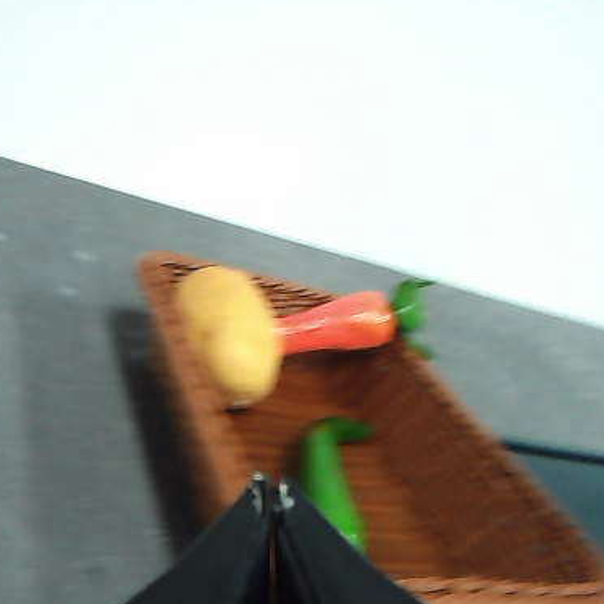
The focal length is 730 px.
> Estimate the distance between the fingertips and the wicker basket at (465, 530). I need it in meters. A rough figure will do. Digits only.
0.30
